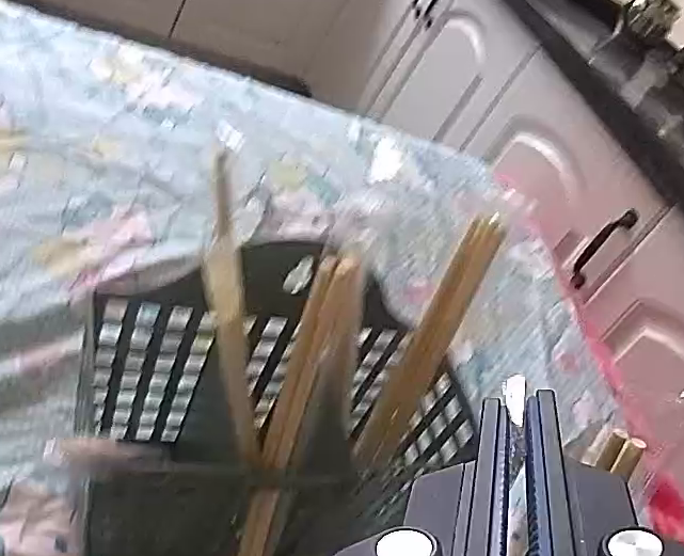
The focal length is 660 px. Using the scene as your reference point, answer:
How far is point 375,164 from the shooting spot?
66.0 cm

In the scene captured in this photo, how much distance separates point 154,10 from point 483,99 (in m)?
0.987

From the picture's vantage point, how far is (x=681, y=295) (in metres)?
0.630

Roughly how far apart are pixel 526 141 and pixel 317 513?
0.744m

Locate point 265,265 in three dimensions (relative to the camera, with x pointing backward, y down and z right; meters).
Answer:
(-0.264, -0.005, -0.031)

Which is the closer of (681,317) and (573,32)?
(681,317)

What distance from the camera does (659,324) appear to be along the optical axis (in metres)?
0.650

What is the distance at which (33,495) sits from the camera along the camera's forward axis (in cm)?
28.9

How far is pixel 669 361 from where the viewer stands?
0.631 m

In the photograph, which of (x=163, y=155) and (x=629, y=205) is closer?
(x=163, y=155)

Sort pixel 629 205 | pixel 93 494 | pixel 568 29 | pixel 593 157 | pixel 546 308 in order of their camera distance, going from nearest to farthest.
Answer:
pixel 93 494 → pixel 546 308 → pixel 629 205 → pixel 593 157 → pixel 568 29

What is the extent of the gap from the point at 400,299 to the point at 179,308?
0.282 m

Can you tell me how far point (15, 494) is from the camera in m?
0.284

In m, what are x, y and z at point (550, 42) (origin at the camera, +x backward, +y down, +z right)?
(-0.865, -0.340, 0.286)

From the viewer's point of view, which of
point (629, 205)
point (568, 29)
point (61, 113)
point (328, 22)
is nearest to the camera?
point (61, 113)

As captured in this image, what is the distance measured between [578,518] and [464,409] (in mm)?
216

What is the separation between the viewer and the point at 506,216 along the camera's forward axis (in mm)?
711

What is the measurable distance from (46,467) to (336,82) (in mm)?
1425

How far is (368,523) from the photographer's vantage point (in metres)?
0.319

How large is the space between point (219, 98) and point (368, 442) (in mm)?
399

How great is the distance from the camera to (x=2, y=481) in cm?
28.4

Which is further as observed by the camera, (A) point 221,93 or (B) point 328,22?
(B) point 328,22

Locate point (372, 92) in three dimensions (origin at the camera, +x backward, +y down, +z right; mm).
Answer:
(-1410, -405, 58)
